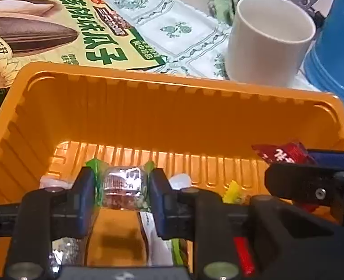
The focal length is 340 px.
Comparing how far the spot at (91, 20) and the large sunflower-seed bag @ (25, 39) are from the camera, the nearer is the large sunflower-seed bag @ (25, 39).
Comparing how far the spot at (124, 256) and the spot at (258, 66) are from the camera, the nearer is the spot at (124, 256).
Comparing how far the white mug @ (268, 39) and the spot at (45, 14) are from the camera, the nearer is the white mug @ (268, 39).
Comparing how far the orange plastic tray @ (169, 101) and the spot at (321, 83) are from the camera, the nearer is the orange plastic tray @ (169, 101).
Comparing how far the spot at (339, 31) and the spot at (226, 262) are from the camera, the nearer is the spot at (226, 262).
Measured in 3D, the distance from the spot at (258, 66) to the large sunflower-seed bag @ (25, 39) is nine inches.
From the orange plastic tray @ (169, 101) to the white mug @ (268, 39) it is four inches.
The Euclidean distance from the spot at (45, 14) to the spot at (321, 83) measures thirteen inches.
